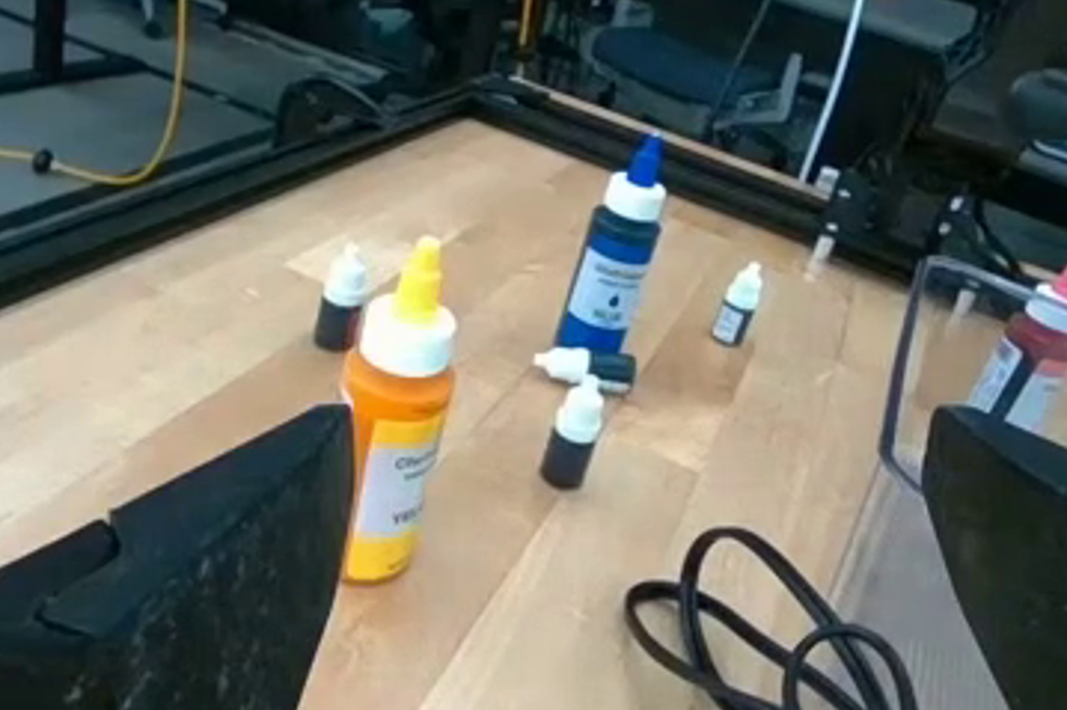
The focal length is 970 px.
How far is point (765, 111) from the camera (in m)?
1.206
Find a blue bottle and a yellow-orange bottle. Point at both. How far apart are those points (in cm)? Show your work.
Blue bottle: at (622, 236), depth ≈ 44.5 cm
Yellow-orange bottle: at (396, 375), depth ≈ 29.3 cm
Gap in the image plane ≈ 9.7 cm
Depth gap = 44.5 - 29.3 = 15.2 cm
Straight-line distance = sqrt(gap in the image plane^2 + depth gap^2) = sqrt(9.7^2 + 15.2^2) = 18.0 cm
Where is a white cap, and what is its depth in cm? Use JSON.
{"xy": [584, 408], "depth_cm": 39.7}
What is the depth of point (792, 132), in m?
1.173
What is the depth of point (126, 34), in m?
3.390
